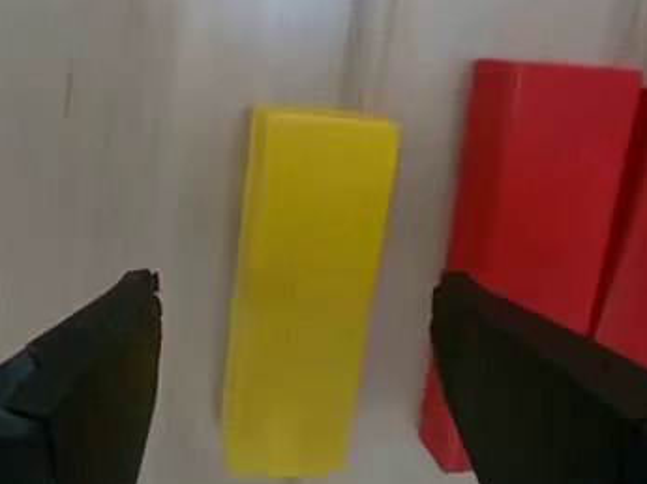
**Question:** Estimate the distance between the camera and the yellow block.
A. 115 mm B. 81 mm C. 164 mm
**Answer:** A

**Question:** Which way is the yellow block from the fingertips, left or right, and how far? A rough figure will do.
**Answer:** Right by 2 mm.

